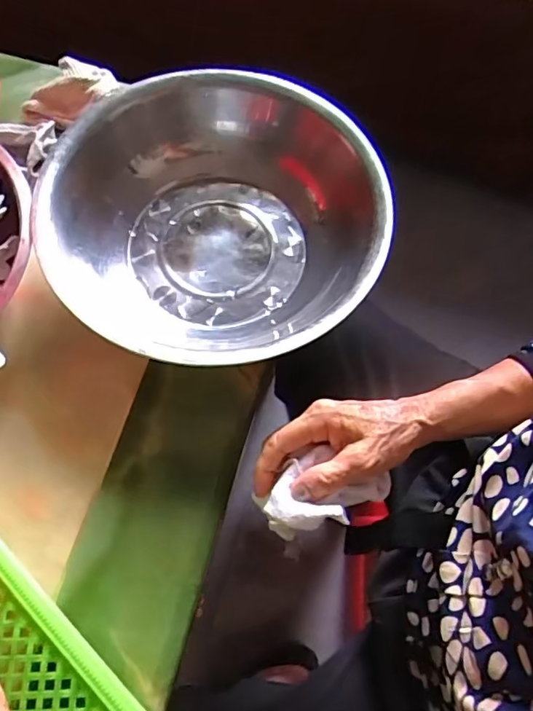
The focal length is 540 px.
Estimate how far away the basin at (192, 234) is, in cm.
47.0
